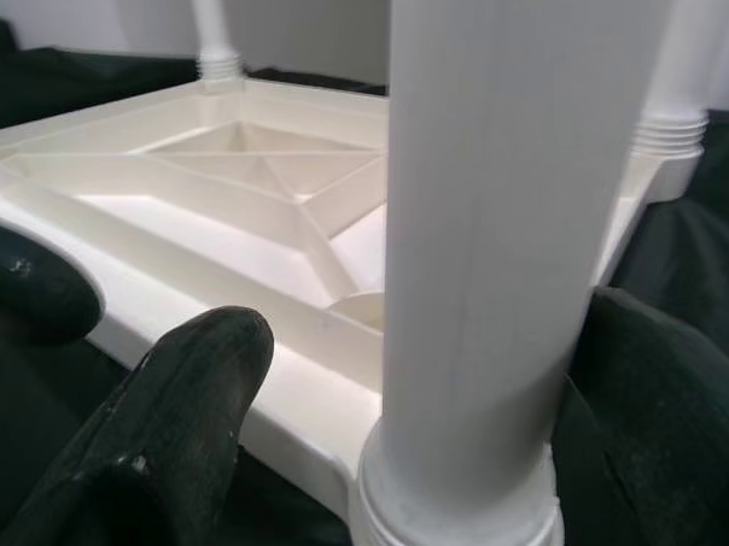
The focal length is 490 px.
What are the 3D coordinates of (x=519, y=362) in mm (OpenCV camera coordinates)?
(24, 14, 76)

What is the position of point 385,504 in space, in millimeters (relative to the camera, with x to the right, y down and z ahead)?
(4, 47, 98)

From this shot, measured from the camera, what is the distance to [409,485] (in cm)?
9.4

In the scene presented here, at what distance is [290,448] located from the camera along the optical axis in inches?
5.99

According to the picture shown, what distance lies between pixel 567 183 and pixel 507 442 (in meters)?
0.046

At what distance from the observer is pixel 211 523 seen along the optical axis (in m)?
0.066

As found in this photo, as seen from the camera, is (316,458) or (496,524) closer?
(496,524)

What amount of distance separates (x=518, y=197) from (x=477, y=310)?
1.8cm

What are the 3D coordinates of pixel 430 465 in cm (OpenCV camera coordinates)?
(1.2, 3.5, 8.8)

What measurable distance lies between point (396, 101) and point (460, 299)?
30mm

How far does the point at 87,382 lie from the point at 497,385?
0.193 meters

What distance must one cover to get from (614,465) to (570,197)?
0.137 feet

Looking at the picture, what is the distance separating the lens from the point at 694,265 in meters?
0.271

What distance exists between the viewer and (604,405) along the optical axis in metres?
0.074

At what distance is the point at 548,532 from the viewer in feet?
0.317

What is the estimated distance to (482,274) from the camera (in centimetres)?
6.9

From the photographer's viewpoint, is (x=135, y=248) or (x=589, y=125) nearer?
(x=589, y=125)

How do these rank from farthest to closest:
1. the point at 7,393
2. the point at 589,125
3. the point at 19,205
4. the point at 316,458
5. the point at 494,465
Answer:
the point at 19,205 → the point at 7,393 → the point at 316,458 → the point at 494,465 → the point at 589,125

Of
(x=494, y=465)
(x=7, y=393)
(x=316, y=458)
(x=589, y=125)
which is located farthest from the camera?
(x=7, y=393)

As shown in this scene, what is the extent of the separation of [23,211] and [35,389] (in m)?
0.183

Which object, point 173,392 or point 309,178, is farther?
point 309,178

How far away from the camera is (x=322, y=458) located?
14.5 cm

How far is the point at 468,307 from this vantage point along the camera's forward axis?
71mm
